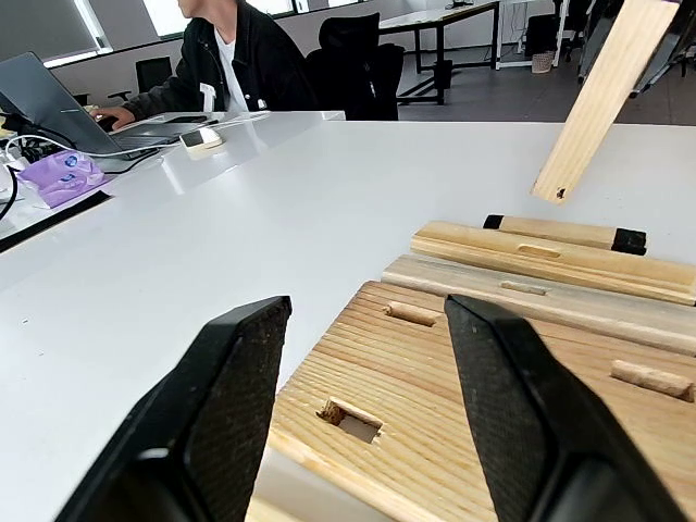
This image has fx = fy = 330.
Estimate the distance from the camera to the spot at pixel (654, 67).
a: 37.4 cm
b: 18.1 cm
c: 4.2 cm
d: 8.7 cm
b: 18.1 cm
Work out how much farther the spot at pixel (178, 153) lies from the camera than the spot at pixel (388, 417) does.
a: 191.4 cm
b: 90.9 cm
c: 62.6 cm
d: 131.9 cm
c: 62.6 cm
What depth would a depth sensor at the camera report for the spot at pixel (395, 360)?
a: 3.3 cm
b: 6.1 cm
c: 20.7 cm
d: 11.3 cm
c: 20.7 cm
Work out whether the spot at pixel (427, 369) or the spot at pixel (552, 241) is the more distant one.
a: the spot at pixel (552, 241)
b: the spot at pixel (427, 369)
a: the spot at pixel (552, 241)
